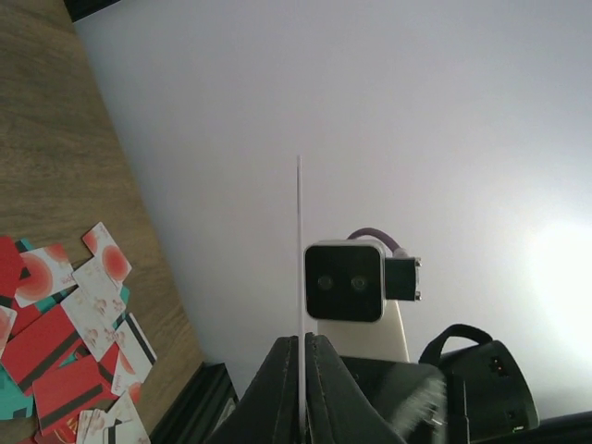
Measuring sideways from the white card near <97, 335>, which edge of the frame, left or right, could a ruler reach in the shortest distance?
Left.
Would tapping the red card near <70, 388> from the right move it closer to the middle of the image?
No.
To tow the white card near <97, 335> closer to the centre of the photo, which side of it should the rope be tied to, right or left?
Right.
